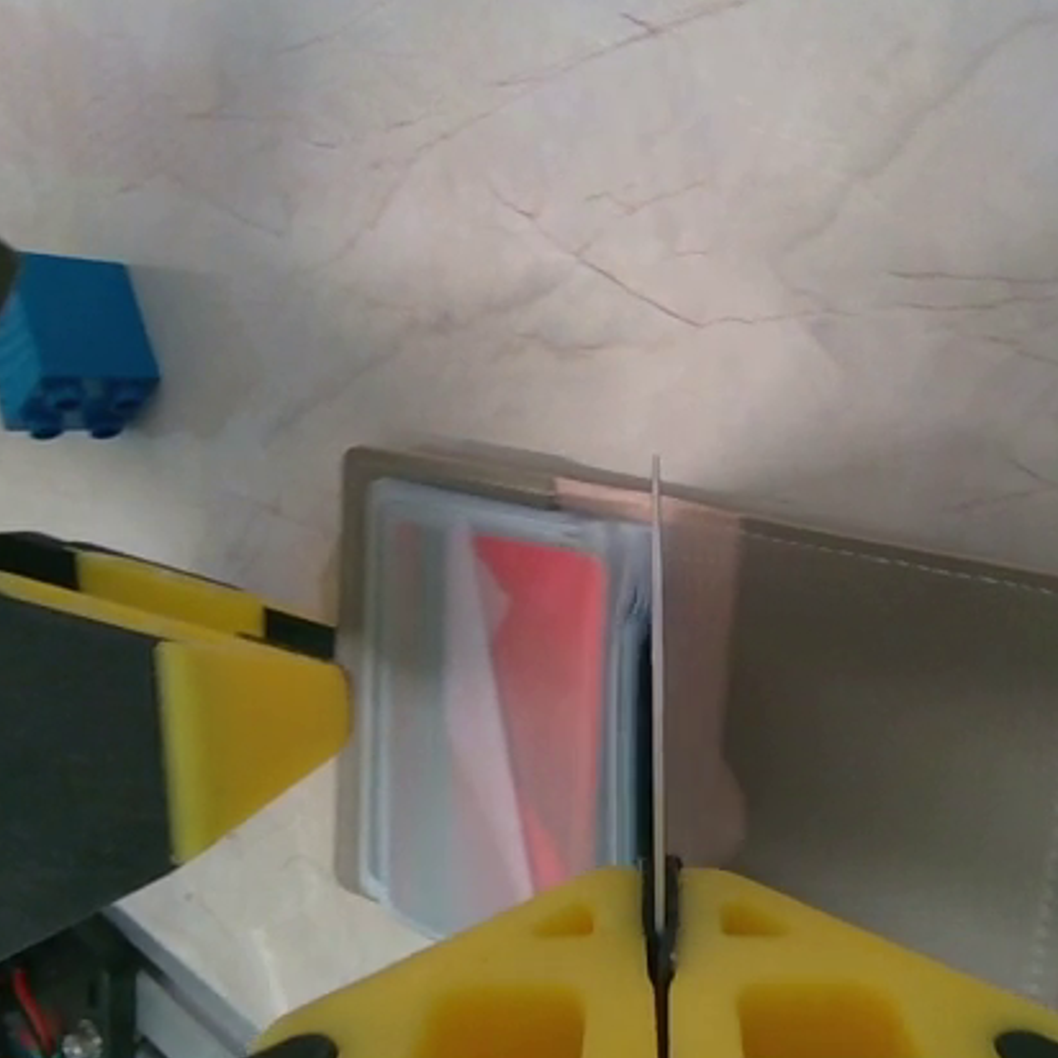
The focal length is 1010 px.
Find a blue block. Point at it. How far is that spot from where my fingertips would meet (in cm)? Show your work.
Where the fingertips would meet: at (661, 926), depth: about 9.3 cm
Blue block: at (73, 360), depth: about 26.8 cm
Ahead = object depth - fingertip depth = 26.8 - 9.3 = 17.5 cm
Right of the fingertips: about -15.5 cm
Down from the fingertips: about -8.5 cm
Distance = sqrt(ahead^2 + right^2 + down^2) = sqrt(17.5^2 + (-15.5)^2 + (-8.5)^2) = 24.9 cm
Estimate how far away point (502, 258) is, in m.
0.198
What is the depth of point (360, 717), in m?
0.224
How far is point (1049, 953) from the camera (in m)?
0.141
